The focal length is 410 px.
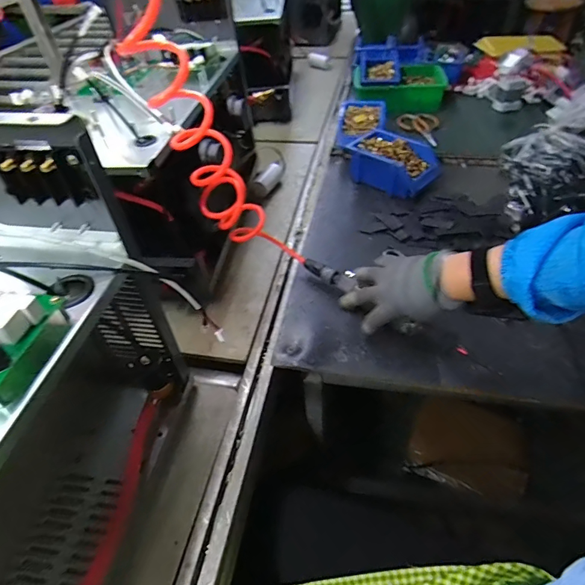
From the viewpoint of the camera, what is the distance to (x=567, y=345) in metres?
0.559

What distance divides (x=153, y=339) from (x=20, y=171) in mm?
246

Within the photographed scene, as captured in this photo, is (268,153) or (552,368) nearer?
(552,368)

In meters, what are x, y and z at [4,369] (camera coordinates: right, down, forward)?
(-0.198, 0.053, 0.281)

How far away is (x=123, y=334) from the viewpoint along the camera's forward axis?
0.525 metres

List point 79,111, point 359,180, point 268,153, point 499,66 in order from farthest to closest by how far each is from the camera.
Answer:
point 499,66, point 268,153, point 359,180, point 79,111

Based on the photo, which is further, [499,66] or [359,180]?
[499,66]

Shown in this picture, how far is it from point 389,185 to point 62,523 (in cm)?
77.4

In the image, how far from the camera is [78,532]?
0.455 meters

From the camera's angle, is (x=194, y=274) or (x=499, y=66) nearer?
(x=194, y=274)

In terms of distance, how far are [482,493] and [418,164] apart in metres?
0.797

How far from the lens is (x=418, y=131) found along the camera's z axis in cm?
104.8

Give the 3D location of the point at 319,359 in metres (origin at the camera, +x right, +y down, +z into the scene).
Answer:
(0.039, 0.097, 0.592)

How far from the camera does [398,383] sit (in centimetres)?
57.5

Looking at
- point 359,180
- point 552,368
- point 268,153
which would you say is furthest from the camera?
point 268,153

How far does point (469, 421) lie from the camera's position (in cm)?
100.7

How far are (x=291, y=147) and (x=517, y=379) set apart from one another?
0.768m

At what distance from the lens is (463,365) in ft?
1.899

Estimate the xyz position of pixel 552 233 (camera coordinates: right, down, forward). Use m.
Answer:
(0.254, -0.057, 0.400)

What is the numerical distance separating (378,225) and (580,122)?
1.311 feet

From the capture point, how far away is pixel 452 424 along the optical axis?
1027 millimetres

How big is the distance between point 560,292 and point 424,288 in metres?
0.147

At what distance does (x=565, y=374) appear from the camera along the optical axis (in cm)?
55.1
